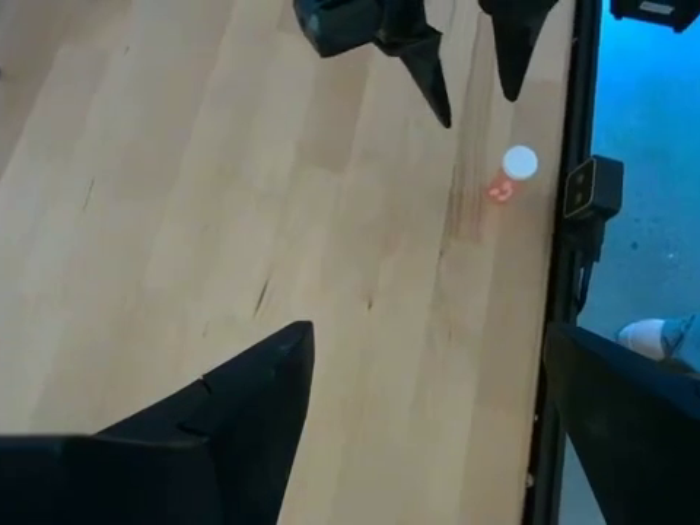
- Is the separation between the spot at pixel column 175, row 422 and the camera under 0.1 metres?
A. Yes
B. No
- A.
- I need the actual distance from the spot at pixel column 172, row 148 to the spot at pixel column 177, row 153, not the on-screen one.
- 0.007 metres
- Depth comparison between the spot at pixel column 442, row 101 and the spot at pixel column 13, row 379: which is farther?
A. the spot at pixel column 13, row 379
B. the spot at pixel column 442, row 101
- A.
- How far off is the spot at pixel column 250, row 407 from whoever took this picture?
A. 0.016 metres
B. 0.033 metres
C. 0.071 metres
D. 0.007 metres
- C.
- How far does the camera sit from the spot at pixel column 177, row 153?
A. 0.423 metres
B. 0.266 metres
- A.
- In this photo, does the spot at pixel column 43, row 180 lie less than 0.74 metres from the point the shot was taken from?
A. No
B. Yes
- B.
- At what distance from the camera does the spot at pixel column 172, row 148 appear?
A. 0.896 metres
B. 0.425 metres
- B.
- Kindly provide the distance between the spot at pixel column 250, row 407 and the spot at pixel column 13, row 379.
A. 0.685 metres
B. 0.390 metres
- B.
